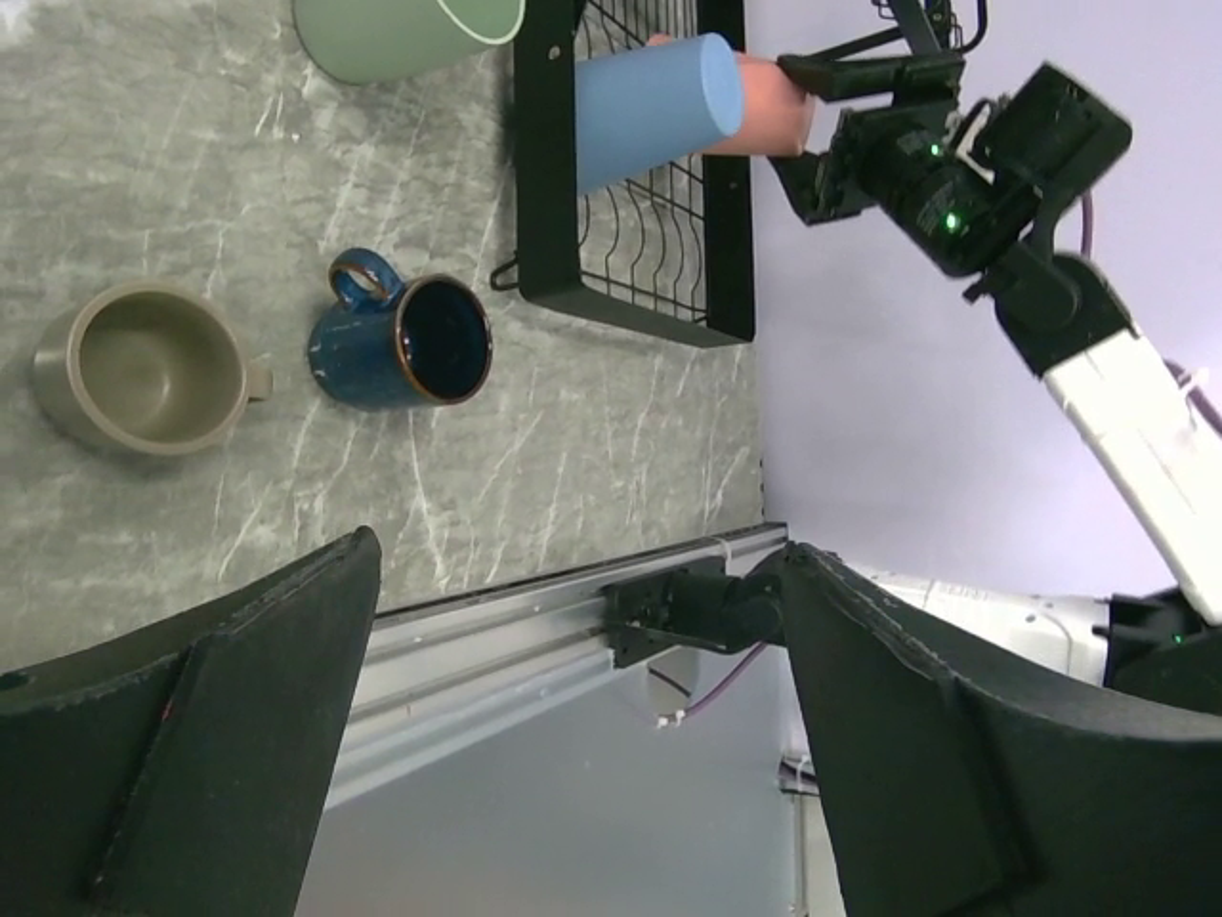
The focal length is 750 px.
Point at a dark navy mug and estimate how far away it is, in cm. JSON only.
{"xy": [396, 344], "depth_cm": 34.3}
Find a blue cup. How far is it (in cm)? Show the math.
Location: (659, 104)
Edge pixels: (576, 129), (741, 80)
Size in the image = √((741 - 576)² + (129 - 80)²) = 172 px
Real size ≈ 10.9 cm
Depth = focal length · real size / size in the image = 750 · 10.9 / 172 = 47.5 cm
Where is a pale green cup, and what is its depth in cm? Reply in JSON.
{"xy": [363, 42], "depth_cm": 37.2}
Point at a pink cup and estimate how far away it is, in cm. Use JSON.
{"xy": [778, 115], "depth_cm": 55.2}
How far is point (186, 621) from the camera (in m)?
0.097
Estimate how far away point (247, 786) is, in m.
0.097
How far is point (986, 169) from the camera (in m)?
0.457
